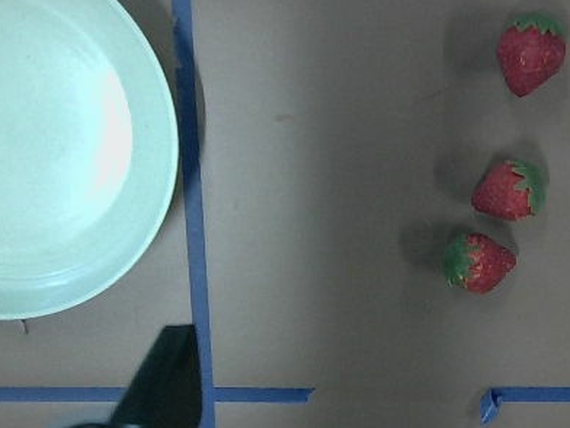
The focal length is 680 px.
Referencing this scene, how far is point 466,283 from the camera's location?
341 millimetres

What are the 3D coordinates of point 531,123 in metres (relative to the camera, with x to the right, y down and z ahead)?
(0.127, -0.047, 0.340)

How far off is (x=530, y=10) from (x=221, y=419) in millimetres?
287

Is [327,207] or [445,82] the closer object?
[445,82]

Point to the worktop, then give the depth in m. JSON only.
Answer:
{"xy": [311, 125], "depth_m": 0.352}

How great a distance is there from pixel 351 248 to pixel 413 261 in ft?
0.115

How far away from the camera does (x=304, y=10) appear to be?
0.335 m

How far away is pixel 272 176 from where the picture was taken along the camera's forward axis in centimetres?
36.3

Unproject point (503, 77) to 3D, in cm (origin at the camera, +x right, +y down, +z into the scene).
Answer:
(11.1, -6.9, 33.4)

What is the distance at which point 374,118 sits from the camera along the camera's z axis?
0.348 metres

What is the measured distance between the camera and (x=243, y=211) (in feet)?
1.219

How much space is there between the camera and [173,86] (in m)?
0.354

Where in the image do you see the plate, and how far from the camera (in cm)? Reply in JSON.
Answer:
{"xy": [6, 125], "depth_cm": 36.6}

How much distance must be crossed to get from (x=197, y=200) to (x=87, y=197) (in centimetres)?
5.7

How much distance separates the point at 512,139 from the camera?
0.342 metres

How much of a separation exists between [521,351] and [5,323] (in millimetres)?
295

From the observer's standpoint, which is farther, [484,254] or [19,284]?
[19,284]

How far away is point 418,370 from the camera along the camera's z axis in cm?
39.0
